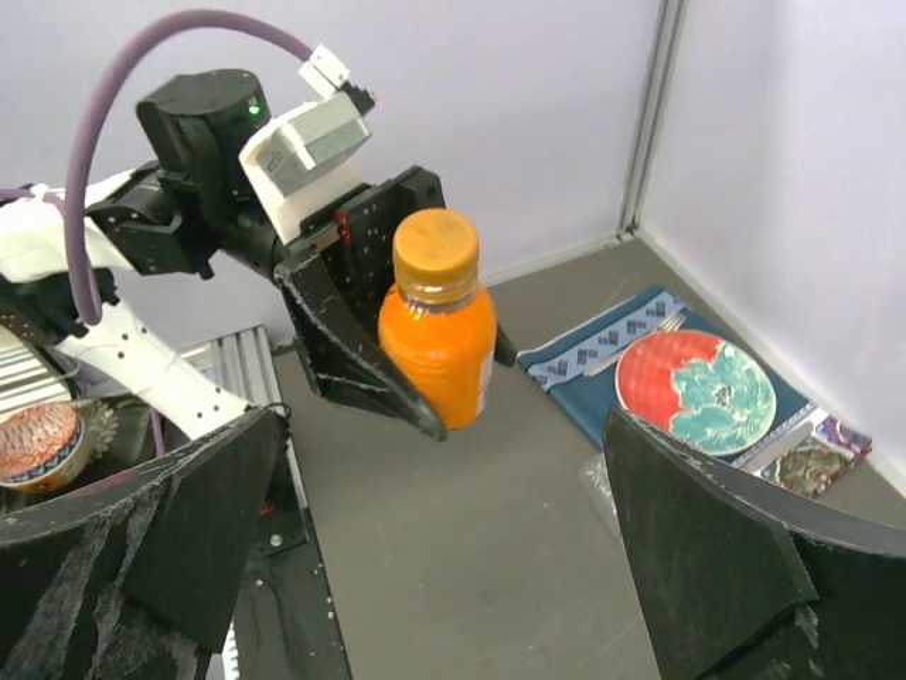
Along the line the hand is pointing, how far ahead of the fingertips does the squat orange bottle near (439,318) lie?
4.0 inches
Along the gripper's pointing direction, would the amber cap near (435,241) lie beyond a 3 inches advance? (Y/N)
Y
